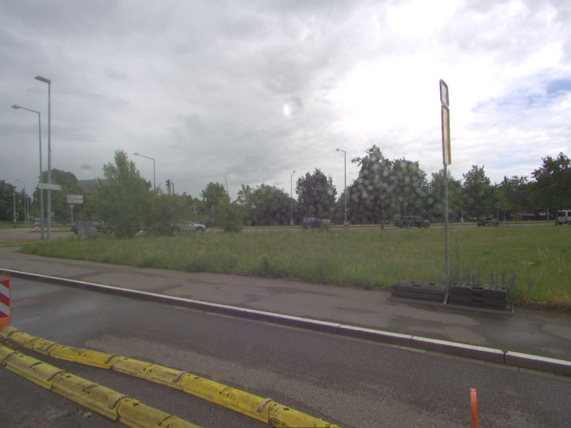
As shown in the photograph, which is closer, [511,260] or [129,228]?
[511,260]

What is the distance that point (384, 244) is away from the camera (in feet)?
63.2

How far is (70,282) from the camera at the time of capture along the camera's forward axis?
29.3 ft

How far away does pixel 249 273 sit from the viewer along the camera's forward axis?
8947 millimetres

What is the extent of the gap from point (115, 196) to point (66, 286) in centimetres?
1583

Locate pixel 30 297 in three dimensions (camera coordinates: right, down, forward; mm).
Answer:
(-5268, 1659, 7470)

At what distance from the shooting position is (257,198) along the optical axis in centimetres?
6488

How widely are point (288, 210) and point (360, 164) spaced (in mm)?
29635

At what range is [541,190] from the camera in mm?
51413

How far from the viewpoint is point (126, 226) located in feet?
78.1

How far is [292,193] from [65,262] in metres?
57.2

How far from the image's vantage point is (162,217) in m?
26.2

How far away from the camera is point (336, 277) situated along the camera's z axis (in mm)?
7713

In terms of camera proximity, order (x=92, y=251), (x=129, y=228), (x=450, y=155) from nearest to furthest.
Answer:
(x=450, y=155) → (x=92, y=251) → (x=129, y=228)

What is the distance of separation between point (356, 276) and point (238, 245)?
1026 centimetres

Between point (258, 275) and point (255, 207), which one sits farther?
point (255, 207)

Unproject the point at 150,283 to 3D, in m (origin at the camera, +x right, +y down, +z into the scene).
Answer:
(-3.13, 1.54, 8.24)

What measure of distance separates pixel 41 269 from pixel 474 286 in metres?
11.8

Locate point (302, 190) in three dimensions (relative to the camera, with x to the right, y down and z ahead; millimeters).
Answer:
(3521, -4499, 69494)

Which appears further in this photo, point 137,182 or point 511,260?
point 137,182

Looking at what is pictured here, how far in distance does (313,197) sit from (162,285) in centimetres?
6052

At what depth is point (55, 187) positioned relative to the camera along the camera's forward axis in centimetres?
1801

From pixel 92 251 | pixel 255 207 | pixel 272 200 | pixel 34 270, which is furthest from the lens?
pixel 255 207
